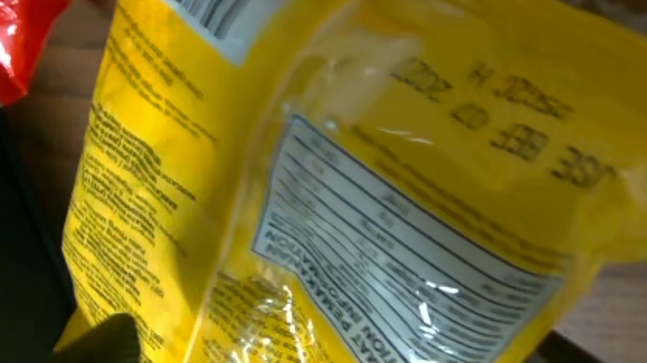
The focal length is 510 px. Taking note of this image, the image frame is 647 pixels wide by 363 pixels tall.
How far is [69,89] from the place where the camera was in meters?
0.138

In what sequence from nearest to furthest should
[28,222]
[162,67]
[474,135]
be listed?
[474,135], [162,67], [28,222]

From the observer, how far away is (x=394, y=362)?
2.99 inches

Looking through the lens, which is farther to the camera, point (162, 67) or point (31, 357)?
point (31, 357)

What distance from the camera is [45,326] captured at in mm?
170

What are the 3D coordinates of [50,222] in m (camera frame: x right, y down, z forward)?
(-0.092, 0.014, 0.167)

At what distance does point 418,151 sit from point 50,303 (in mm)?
156

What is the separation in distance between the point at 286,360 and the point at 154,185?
1.57 inches

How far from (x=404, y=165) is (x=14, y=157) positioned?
141 millimetres

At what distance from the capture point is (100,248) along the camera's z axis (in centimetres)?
11.0

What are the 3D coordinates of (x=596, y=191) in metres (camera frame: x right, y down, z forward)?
(0.034, 0.001, 0.063)

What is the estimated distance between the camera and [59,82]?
5.45 inches

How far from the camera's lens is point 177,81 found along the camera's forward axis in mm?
84

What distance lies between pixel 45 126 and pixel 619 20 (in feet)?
0.486

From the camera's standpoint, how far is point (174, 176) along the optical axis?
3.55 inches

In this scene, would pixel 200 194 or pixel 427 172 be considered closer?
pixel 427 172

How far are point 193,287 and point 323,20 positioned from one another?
5.5 centimetres

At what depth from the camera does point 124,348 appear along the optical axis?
0.289ft

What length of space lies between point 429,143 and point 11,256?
14.9 centimetres

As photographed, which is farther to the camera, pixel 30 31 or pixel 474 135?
pixel 30 31

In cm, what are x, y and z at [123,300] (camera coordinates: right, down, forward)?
(-4.4, 2.6, 10.9)

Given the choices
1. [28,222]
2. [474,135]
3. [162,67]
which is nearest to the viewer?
[474,135]

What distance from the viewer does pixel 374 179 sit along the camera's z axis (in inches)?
2.69
